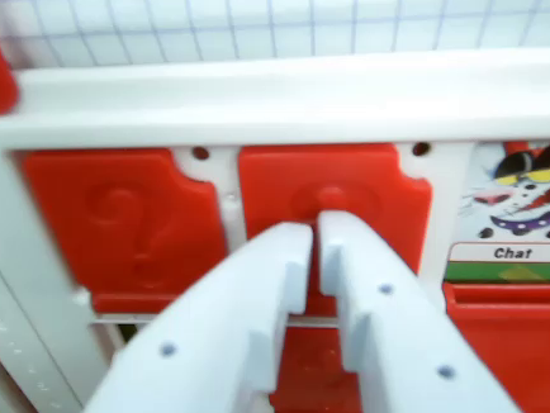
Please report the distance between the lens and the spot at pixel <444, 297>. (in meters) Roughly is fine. 0.08 meters
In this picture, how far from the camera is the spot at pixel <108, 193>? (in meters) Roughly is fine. 0.07 meters
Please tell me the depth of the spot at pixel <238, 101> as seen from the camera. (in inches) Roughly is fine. 2 inches
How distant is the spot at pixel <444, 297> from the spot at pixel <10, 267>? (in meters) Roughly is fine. 0.08 meters
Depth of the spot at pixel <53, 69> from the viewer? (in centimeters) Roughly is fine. 6 centimeters
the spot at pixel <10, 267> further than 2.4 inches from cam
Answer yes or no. yes
